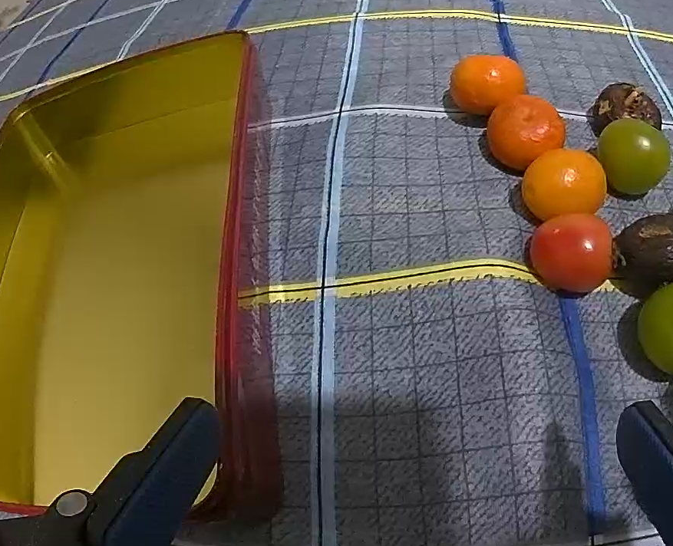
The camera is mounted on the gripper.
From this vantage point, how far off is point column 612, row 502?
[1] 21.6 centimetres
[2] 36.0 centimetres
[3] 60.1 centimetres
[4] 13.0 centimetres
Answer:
[4]
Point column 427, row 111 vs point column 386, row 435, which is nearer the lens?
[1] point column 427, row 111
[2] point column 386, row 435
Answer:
[2]
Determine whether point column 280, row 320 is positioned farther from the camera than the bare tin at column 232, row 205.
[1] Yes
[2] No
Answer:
[1]
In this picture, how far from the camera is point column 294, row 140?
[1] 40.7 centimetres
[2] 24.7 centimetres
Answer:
[2]
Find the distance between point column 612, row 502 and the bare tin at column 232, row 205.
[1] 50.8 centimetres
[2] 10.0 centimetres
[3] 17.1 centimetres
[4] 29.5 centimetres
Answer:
[3]
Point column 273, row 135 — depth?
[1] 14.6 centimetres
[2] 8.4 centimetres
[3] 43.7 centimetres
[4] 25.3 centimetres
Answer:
[4]
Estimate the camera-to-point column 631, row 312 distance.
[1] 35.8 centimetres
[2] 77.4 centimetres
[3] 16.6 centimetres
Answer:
[3]
